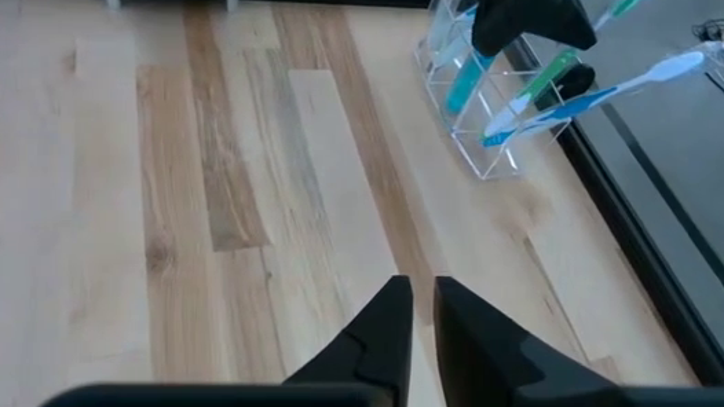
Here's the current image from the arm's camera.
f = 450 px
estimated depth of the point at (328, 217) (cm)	35.8
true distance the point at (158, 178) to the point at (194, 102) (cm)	8.3
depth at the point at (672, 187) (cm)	191.8
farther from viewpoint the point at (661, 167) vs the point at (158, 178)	point at (661, 167)
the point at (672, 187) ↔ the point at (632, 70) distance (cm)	80.0
